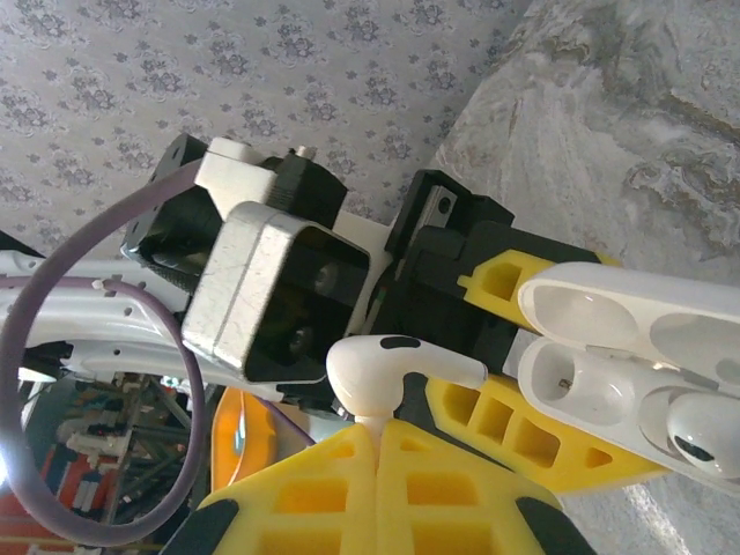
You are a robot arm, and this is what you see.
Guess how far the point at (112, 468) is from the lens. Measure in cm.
about 318.2cm
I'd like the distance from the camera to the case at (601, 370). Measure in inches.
about 4.2in
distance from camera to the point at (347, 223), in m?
about 0.160m
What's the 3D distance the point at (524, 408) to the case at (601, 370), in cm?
about 2.2cm
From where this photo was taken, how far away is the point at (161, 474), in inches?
about 136.7in
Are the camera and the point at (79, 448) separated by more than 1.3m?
yes
